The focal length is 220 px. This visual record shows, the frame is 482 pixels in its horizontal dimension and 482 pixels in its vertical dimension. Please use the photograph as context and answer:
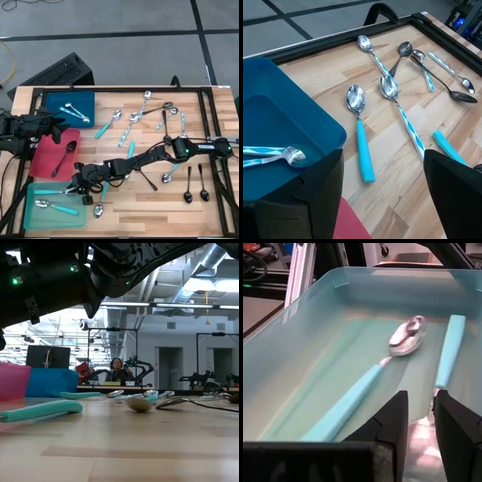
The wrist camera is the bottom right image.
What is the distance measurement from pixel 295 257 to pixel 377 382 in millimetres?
186

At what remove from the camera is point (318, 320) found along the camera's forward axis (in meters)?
0.265

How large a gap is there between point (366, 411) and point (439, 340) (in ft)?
0.382

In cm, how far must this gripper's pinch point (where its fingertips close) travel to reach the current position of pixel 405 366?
11.4

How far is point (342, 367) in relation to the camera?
0.236 m

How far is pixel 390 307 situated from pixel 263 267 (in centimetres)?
28.0

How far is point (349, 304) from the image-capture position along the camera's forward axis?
0.968ft

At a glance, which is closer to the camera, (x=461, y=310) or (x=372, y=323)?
(x=461, y=310)

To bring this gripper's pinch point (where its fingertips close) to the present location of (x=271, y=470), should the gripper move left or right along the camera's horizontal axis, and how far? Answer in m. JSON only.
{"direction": "left", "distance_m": 0.044}

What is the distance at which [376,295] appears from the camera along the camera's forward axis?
0.912 ft

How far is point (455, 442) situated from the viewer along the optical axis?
0.074 metres

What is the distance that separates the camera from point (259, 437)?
196 mm

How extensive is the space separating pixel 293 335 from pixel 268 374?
0.048 meters

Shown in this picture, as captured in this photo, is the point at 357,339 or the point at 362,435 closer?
the point at 362,435

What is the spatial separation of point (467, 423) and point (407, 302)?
222 millimetres

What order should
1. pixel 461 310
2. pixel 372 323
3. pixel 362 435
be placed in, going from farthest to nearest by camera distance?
1. pixel 372 323
2. pixel 461 310
3. pixel 362 435

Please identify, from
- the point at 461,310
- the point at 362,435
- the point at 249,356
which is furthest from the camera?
the point at 461,310

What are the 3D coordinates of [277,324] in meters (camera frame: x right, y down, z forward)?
(-0.080, -0.037, 0.223)

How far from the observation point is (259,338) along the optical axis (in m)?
0.209

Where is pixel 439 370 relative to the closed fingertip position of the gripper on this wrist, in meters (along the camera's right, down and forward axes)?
(0.041, -0.012, 0.082)

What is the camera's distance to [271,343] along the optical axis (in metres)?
0.221

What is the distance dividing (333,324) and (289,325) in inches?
2.49

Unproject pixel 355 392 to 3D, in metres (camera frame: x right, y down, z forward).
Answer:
(-0.006, 0.027, 0.199)

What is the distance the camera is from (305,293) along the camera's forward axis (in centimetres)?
24.3

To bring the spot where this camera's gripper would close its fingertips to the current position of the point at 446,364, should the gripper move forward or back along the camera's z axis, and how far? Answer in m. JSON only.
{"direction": "forward", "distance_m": 0.083}

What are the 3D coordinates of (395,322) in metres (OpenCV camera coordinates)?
(0.044, -0.052, 0.278)

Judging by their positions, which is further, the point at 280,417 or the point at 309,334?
the point at 309,334
